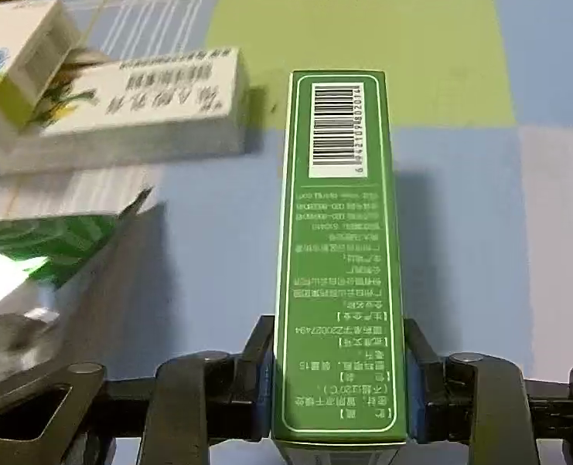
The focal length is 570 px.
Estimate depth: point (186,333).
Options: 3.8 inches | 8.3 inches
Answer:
8.3 inches
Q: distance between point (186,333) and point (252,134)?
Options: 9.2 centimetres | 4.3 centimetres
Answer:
9.2 centimetres
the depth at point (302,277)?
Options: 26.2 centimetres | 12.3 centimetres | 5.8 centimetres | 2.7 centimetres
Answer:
12.3 centimetres
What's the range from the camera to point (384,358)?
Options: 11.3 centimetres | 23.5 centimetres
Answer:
11.3 centimetres
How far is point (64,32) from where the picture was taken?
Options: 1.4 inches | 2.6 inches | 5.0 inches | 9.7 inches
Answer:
9.7 inches
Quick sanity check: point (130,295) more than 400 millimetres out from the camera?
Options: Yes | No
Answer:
No
